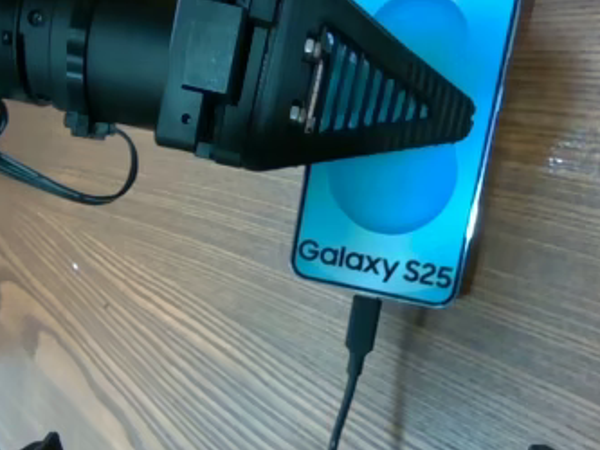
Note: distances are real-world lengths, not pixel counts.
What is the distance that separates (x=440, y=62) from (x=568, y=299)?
10.1 centimetres

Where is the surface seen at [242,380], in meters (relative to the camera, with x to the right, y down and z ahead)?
(-0.033, 0.090, 0.333)

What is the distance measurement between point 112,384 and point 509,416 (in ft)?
1.06

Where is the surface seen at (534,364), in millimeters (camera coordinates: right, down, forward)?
(86, 52, 214)

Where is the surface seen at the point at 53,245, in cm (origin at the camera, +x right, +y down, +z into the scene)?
(-23.1, 2.0, 54.2)

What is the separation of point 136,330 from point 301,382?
17.4 cm

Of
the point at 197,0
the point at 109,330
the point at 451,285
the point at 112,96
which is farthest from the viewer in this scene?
the point at 109,330

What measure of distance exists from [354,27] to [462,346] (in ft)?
0.43

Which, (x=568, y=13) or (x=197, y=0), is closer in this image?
(x=197, y=0)

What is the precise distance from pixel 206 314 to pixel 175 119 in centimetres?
20.3

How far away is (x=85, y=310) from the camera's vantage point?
485mm

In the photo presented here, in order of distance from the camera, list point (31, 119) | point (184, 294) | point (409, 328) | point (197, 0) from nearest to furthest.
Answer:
point (197, 0), point (409, 328), point (184, 294), point (31, 119)

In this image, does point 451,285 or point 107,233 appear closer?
point 451,285

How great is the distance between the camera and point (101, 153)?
0.47 m

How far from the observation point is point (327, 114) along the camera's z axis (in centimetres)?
19.7

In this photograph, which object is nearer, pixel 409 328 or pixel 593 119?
pixel 593 119

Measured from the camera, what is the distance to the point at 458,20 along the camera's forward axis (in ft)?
0.74

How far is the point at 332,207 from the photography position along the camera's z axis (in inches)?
9.49

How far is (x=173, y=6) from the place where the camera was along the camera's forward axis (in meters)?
0.20

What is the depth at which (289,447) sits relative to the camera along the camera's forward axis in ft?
0.99

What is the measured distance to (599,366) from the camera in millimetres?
197

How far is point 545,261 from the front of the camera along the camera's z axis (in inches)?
8.41

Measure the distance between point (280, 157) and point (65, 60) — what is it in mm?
79
